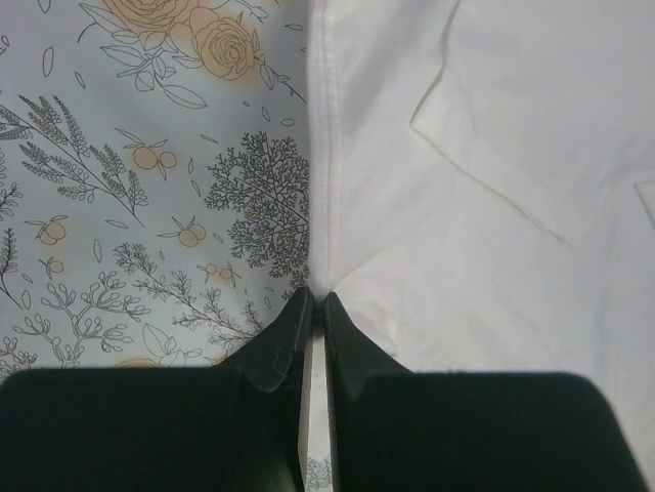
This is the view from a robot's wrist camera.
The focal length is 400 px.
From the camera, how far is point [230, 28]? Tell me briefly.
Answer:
Roughly 19 cm from the viewpoint.
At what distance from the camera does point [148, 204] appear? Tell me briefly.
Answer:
It's roughly 21 cm from the lens.
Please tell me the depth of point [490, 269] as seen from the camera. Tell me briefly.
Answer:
That's 27 cm.
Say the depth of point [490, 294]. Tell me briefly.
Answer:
Close to 28 cm.
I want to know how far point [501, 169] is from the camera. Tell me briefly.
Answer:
24 cm or so.
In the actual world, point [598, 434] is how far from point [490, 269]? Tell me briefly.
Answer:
Roughly 26 cm.
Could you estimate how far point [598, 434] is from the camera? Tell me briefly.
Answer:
3 cm, roughly.
